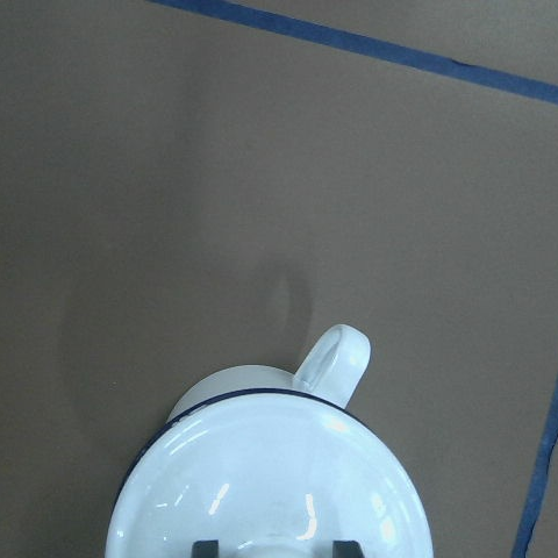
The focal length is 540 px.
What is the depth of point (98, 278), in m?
0.289
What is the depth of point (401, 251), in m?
0.293
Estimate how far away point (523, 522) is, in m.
0.298
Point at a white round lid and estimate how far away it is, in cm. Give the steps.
Position in the image: (312, 493)
Edges: (130, 473), (406, 473)
Apparent size = 406 - 130 = 276 px
Real size: about 9.5 cm
Distance = focal length * real size / apparent size = 540 * 9.5 / 276 = 18.6 cm
